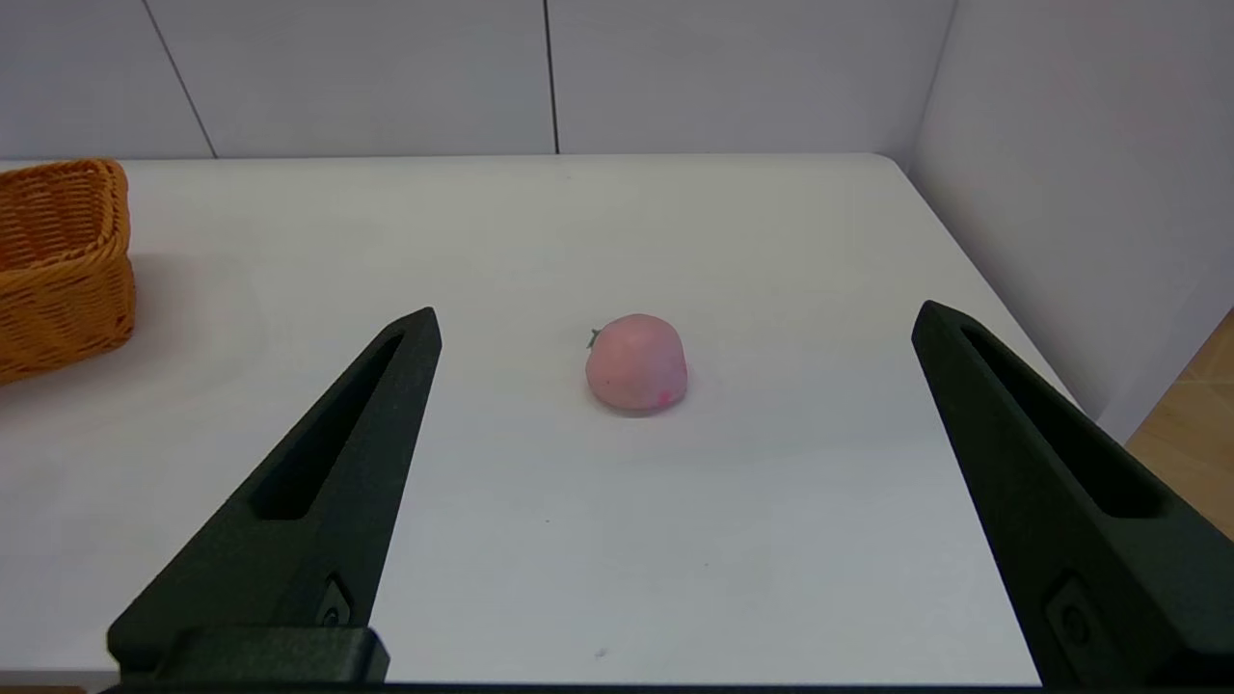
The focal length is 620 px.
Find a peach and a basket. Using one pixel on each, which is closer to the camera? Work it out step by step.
Peach: pixel (636, 362), depth ≈ 33.9 cm
Basket: pixel (66, 271), depth ≈ 37.8 cm
Comparison: 33.9 < 37.8
Closer to the camera: peach
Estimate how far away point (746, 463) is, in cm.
33.2
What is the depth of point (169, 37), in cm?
61.2
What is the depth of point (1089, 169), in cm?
41.6
